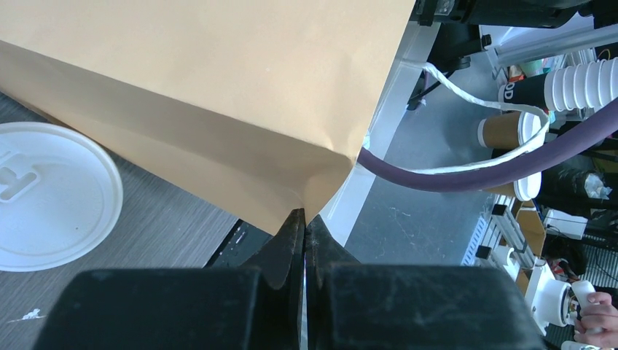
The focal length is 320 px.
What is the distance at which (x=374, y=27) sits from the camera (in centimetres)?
11.5

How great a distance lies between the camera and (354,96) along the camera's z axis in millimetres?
109

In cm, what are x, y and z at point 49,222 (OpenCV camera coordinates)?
(-15.5, 2.7, 18.5)

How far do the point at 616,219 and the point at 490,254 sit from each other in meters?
3.004

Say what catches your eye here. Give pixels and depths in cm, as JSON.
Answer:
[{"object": "bag", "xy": [204, 95], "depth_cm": 12.3}]

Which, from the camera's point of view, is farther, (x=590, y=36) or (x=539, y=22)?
(x=590, y=36)

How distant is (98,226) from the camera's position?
0.658 feet

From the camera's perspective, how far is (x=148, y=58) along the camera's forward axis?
13.7cm

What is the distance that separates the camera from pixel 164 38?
5.34 inches

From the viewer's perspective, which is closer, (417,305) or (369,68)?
(417,305)

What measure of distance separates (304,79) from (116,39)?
0.100 meters

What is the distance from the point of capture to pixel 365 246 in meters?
0.483

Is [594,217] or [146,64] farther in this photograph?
[594,217]

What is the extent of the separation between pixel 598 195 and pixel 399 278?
3.615m

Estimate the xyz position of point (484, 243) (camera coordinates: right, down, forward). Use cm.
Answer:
(40.3, 15.1, 71.6)

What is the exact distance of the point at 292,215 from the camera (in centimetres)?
13.0

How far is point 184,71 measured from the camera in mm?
128

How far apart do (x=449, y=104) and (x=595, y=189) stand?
9.882 feet
